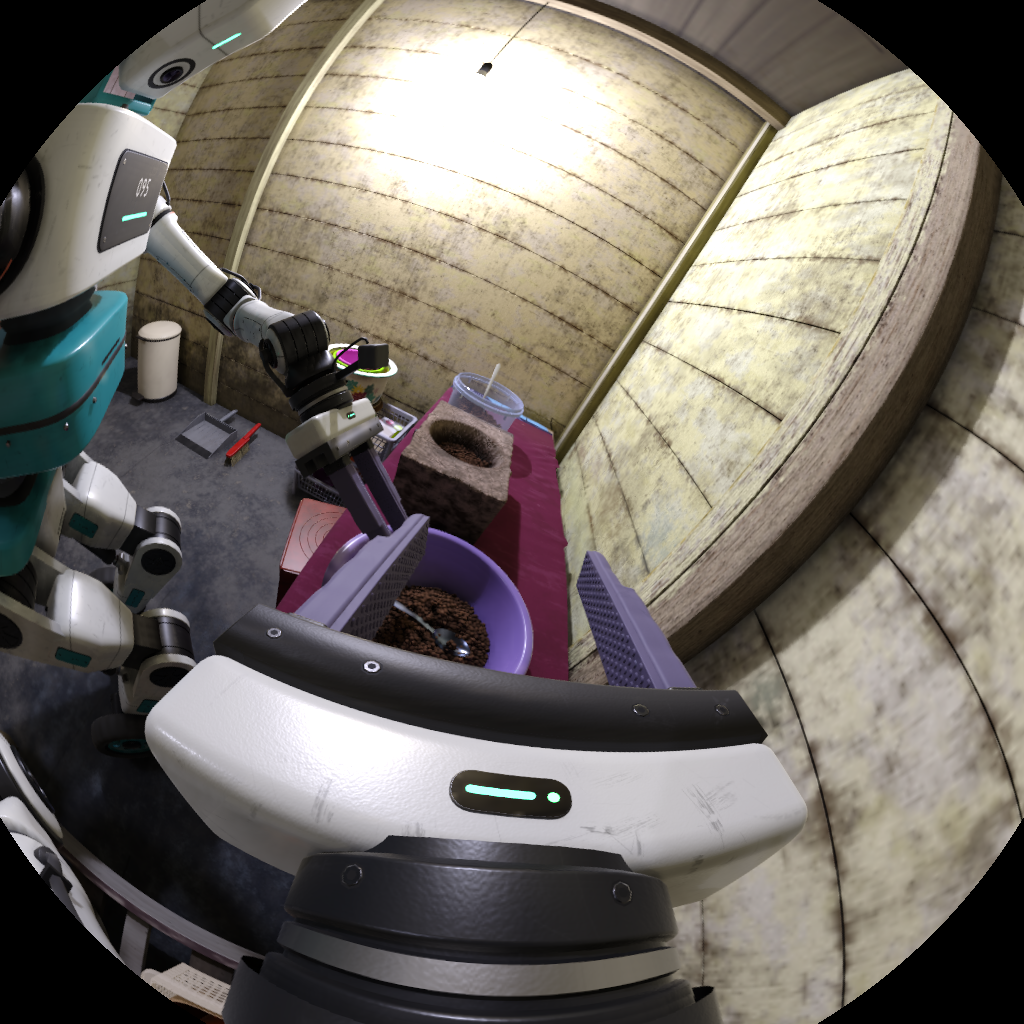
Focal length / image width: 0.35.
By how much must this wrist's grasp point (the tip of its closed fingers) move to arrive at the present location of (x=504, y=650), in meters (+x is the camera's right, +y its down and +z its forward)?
(-0.006, 0.164, 0.255)

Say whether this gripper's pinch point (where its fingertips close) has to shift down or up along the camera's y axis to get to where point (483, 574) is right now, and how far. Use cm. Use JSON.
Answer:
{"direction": "down", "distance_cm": 7.0}

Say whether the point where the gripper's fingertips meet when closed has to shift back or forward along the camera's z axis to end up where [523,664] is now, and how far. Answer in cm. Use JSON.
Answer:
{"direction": "forward", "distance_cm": 20.9}

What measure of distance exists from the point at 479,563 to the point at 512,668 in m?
0.171

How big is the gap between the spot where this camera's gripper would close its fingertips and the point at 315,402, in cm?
26.0

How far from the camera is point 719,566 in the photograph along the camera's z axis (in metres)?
0.376

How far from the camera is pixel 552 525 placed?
0.844m

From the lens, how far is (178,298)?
1036 millimetres

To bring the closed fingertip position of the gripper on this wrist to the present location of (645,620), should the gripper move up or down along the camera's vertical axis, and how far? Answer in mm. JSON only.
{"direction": "down", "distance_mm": 20}

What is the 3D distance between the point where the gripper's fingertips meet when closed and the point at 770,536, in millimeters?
304

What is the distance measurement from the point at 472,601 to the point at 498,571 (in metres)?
0.063

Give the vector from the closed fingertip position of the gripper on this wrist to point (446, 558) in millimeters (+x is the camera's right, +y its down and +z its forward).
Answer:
(-95, 46, 325)

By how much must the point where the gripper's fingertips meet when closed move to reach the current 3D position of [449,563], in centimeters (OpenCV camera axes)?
(-9.0, 5.4, 32.7)

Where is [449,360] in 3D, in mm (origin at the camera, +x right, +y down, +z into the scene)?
(-235, -570, 1257)

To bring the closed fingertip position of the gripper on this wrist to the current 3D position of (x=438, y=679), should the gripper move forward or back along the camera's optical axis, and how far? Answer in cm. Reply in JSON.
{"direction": "back", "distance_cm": 14.0}

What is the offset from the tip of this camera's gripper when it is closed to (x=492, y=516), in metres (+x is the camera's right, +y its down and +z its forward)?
(-0.028, -0.016, 0.391)

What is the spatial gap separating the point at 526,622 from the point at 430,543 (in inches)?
7.09

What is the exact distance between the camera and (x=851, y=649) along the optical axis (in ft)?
0.723

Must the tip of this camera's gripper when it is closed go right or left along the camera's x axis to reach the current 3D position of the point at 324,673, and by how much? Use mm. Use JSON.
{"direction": "left", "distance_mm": 33}

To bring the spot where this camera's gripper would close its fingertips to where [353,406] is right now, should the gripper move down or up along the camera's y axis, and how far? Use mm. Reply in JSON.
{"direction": "up", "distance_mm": 140}
